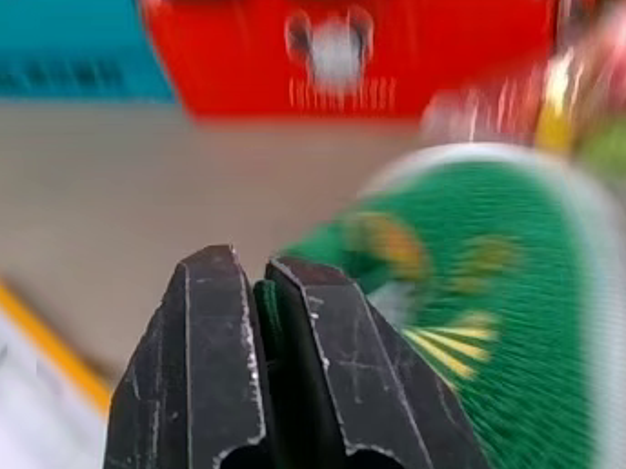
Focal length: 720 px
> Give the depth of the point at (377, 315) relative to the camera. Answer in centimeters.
approximately 8.0 cm
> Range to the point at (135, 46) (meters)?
approximately 0.395 m
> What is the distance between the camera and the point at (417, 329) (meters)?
approximately 0.126 m
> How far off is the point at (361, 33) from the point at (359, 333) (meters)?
approximately 0.262 m
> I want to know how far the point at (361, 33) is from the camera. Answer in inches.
approximately 12.5 in
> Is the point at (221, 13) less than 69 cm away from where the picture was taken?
yes
